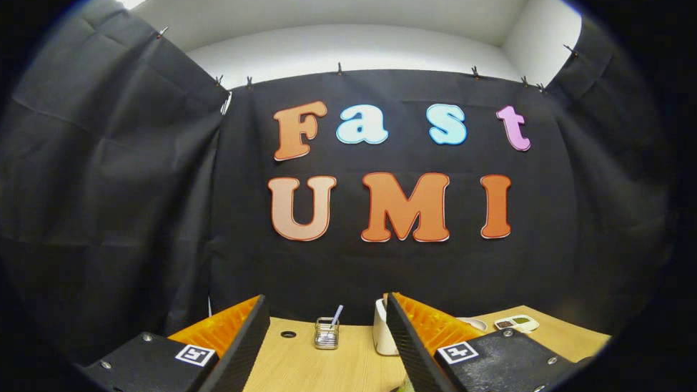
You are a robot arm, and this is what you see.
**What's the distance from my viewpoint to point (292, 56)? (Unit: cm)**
175.4 centimetres.

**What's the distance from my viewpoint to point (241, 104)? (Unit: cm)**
113.5 centimetres.

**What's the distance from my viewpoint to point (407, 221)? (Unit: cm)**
84.3 centimetres.

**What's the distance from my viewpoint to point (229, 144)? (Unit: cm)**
103.7 centimetres.

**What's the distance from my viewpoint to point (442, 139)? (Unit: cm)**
92.4 centimetres.

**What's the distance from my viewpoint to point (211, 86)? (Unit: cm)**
105.1 centimetres.

